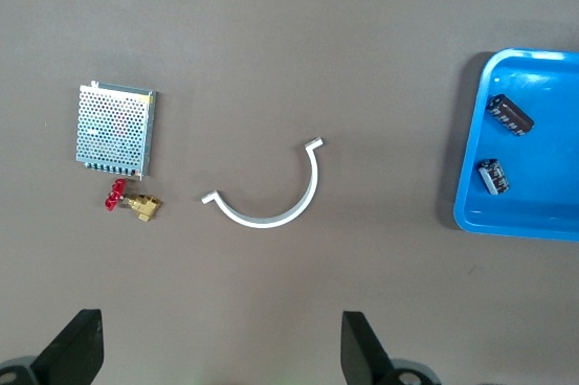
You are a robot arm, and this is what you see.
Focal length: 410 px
With y measured upward from the image's bottom edge, is the y of the dark cylindrical capacitor near (508, 113) less than the y of the white curved clip near (284, 218)?

No.

Would a gripper entering from the left border of the photo reach the perforated metal box near (116, 113) sooner than one entering from the right border?

Yes.

If the image is split into two equal columns numbered 0 and 1 from the left, which holds the dark cylindrical capacitor near (508, 113), column 1 or column 0?

Column 1.

Where should a text box go to avoid covering the perforated metal box near (116, 113), right or left?

Right.

The tray near (538, 207) would vanish from the frame earliest under a pan in which direction, left or right?

Left.

